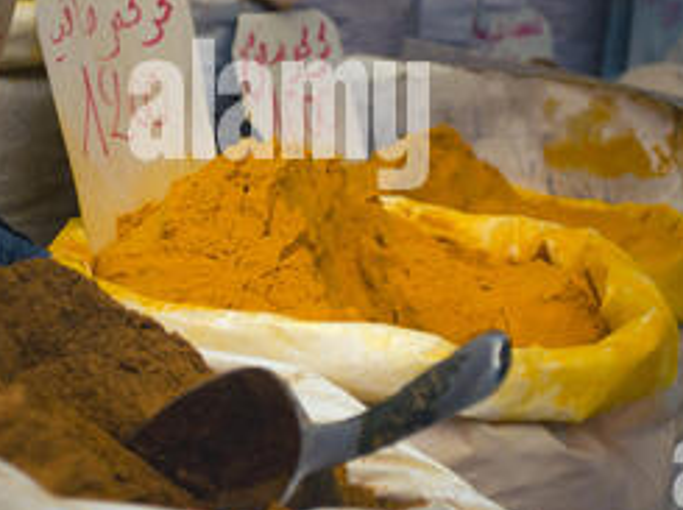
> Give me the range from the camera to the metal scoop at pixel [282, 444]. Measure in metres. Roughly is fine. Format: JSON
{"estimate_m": 1.00}
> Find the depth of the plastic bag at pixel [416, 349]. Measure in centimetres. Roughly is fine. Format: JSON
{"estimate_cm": 126}
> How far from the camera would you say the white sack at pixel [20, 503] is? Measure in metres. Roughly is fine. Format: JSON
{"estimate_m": 0.87}
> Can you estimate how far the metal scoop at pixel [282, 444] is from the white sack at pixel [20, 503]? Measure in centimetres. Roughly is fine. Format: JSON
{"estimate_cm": 17}
